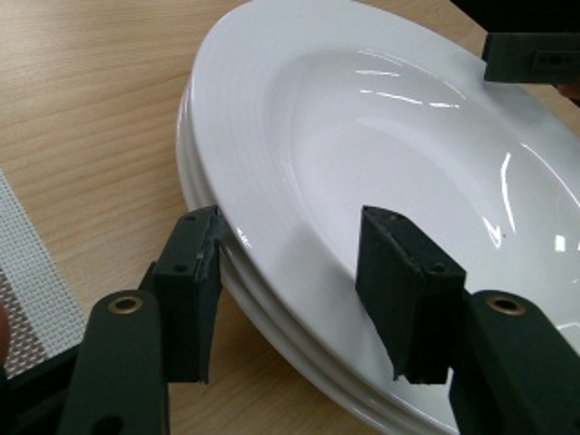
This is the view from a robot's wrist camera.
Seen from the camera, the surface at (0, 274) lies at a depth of 11.6 centimeters.
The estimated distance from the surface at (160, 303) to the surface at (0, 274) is 8.3 centimeters.
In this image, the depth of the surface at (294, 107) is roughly 17.2 centimeters.
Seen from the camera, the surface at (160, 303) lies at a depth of 6.9 centimeters.
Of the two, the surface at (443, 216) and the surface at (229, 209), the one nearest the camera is the surface at (229, 209).
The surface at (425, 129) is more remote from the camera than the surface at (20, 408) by 16.1 centimeters.
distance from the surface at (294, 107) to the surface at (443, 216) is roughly 9.0 centimeters
